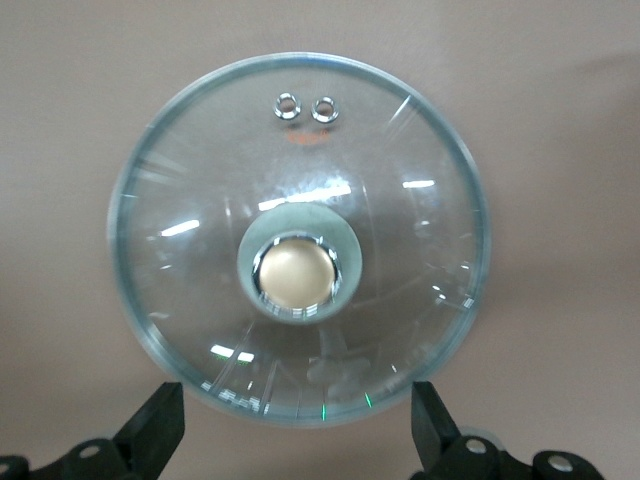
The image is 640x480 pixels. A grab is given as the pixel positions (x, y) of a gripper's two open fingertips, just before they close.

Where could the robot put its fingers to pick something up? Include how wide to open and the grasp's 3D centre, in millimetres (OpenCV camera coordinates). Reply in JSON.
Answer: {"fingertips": [[246, 316], [360, 213]], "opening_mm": 89, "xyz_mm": [-12, 12, 221]}

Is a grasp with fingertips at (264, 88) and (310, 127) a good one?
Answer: Yes

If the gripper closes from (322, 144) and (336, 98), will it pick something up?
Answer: No

